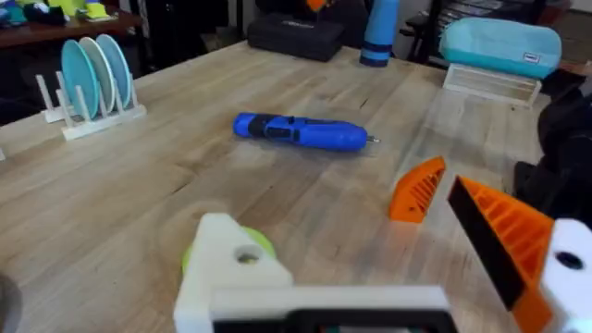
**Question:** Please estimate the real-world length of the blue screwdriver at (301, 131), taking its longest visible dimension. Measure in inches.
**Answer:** 9.2 inches

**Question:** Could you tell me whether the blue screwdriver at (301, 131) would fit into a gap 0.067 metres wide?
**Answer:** yes

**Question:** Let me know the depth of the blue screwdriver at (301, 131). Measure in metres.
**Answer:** 0.500 metres

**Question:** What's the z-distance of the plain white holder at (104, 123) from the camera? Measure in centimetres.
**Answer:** 52.1 centimetres

